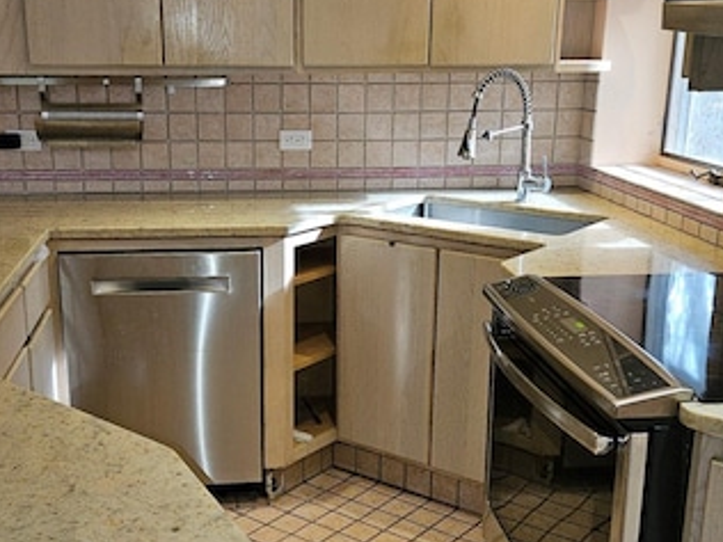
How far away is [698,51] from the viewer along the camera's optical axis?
2.14 metres

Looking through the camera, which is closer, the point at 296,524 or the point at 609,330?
the point at 609,330

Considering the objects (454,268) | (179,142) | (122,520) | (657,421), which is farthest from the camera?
(179,142)

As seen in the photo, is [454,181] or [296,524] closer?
[296,524]

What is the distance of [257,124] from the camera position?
10.4ft

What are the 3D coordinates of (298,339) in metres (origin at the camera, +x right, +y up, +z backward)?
(-0.22, -0.24, -3.09)

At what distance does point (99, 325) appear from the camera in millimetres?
2676

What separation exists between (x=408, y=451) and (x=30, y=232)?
4.39ft

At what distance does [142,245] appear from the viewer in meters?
2.65

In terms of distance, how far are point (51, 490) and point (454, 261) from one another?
176cm

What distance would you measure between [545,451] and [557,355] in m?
0.26

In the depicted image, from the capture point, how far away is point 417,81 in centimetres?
320

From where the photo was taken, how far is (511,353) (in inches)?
75.0

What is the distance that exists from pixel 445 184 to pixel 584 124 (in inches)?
21.0

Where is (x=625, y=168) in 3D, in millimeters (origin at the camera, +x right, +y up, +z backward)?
(896, 349, -3168)

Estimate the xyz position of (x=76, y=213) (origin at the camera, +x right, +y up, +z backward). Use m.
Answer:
(-0.89, 0.18, -2.80)

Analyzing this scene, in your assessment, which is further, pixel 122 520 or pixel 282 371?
pixel 282 371

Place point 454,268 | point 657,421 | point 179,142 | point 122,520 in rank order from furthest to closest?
point 179,142
point 454,268
point 657,421
point 122,520

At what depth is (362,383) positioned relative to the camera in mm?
2941

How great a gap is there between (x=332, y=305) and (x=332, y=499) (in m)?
0.67

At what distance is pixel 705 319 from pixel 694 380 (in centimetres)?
36

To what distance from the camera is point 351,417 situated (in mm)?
2998

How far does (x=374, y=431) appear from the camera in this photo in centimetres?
296
